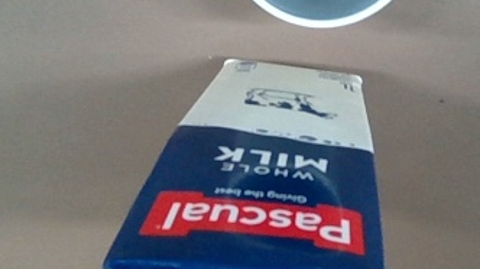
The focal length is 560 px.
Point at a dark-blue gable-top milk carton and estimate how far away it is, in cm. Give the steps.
Location: (247, 252)
Edge pixels: (104, 263), (382, 263)
Size in pixels = 382 − 104 = 278 px
Real size ≈ 6.4 cm
Depth = focal length × real size ÷ size in pixels = 560 × 6.4 ÷ 278 = 12.9 cm
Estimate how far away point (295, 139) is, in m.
0.189
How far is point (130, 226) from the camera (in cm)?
13.5
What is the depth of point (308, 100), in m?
0.235
